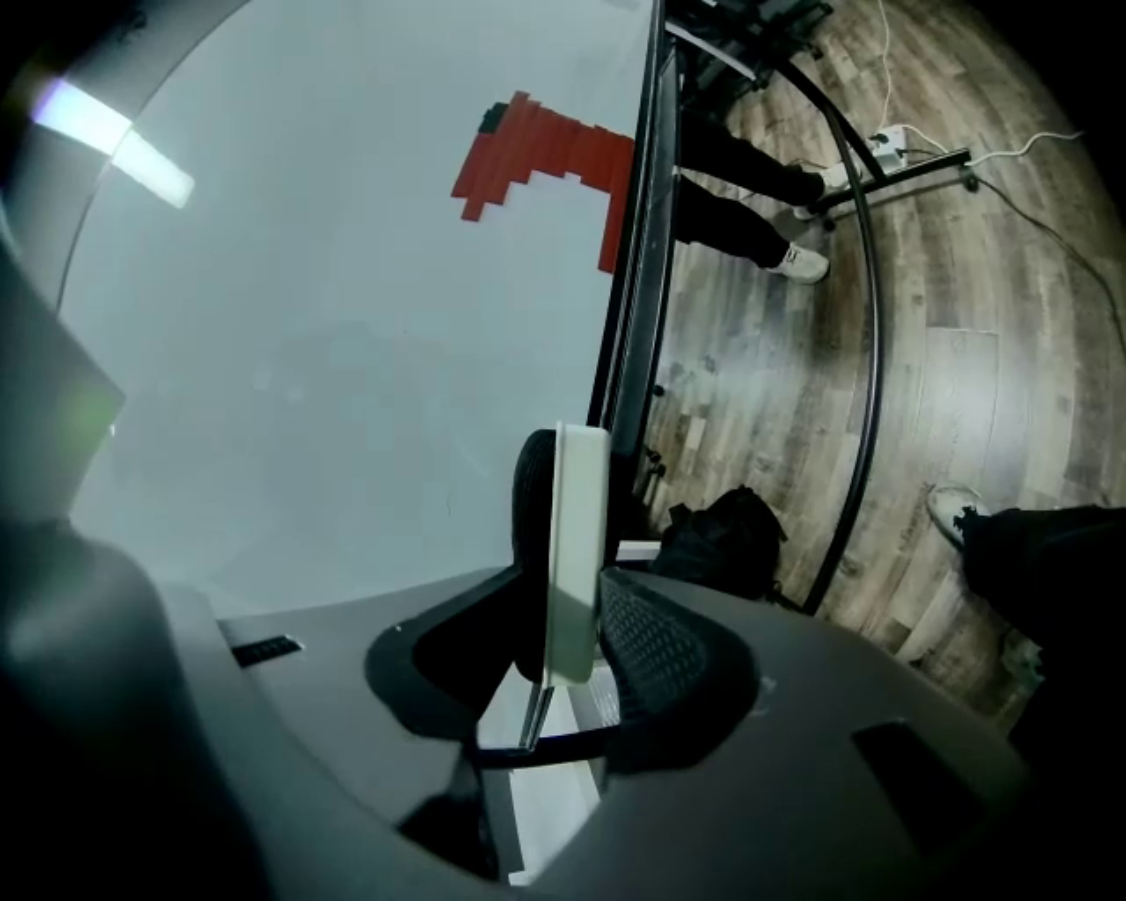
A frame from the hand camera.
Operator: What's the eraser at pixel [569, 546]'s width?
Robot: 2.0 centimeters
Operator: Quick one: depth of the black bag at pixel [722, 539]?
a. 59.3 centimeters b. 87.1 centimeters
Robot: a
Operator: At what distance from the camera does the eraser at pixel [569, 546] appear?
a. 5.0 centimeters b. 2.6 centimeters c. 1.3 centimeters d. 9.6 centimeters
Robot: d
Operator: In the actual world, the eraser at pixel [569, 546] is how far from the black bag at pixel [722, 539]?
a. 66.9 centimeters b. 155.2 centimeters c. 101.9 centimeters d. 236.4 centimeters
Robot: a
